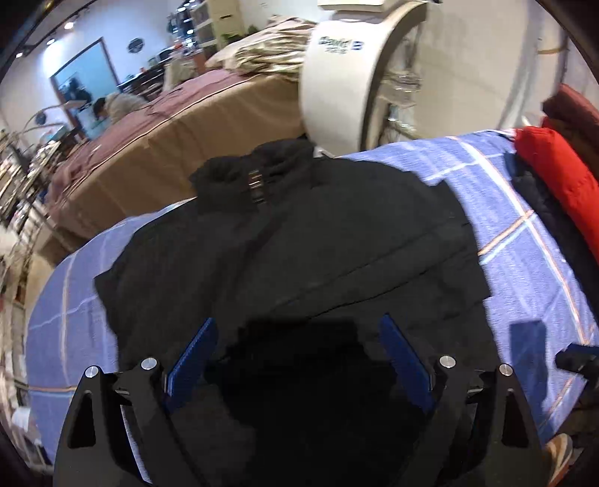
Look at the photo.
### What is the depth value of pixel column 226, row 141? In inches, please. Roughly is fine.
around 36 in

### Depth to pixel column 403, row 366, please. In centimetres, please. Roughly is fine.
around 9 cm

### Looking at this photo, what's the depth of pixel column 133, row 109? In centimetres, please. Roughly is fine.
around 136 cm

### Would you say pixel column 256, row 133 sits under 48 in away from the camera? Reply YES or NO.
YES

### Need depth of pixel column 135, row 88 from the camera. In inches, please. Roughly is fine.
around 90 in

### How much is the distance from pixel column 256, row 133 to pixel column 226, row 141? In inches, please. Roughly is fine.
around 6 in

